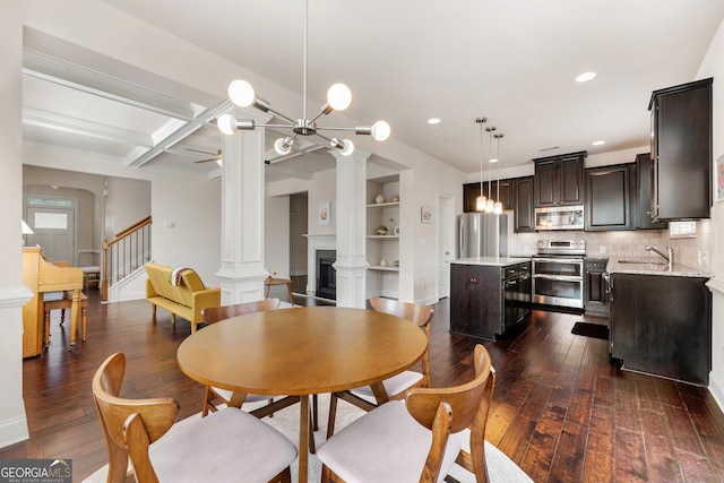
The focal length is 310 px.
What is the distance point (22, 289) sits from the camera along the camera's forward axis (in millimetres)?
1790

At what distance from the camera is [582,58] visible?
104 inches

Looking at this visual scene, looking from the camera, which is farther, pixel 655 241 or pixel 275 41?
pixel 655 241

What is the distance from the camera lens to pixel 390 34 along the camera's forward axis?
235cm

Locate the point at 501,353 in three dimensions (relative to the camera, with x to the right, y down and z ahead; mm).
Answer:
(1433, 1149, 3203)

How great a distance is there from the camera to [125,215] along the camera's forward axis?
7.07m

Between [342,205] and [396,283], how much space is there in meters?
2.71

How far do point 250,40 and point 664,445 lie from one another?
381 cm

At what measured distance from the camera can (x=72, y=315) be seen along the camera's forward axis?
10.7ft

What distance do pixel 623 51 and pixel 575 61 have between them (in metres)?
0.33

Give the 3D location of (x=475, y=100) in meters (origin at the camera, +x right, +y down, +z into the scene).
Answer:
(1.25, -1.55, 3.43)

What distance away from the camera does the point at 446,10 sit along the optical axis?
83.2 inches

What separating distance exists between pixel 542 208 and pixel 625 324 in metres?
3.30

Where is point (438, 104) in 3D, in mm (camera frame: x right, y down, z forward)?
(867, -1554, 3545)

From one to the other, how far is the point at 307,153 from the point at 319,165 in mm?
972

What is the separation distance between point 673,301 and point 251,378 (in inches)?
133

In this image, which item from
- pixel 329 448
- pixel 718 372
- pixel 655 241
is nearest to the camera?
pixel 329 448

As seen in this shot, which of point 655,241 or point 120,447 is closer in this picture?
point 120,447

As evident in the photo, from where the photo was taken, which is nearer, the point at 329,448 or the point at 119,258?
the point at 329,448

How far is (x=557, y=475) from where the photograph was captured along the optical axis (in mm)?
1539

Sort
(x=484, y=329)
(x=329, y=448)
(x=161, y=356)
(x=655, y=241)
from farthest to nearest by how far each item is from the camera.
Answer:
(x=655, y=241) > (x=484, y=329) > (x=161, y=356) > (x=329, y=448)

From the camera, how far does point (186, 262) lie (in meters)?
6.80

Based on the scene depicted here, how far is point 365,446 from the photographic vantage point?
1.09 metres
